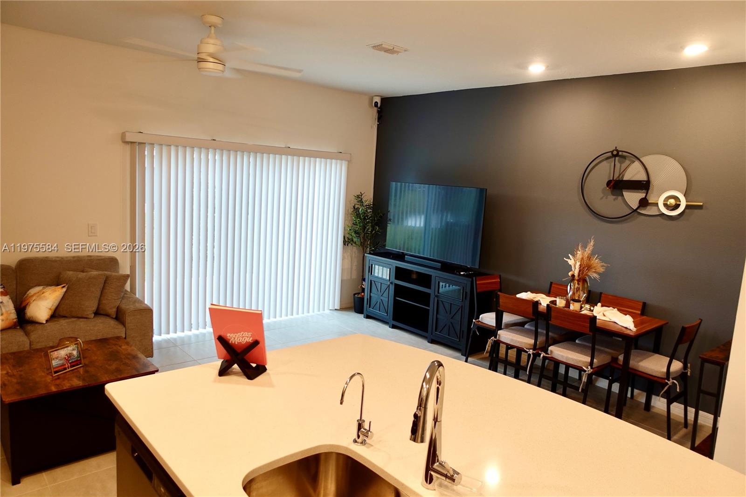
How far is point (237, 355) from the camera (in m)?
2.05
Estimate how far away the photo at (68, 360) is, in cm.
306.1
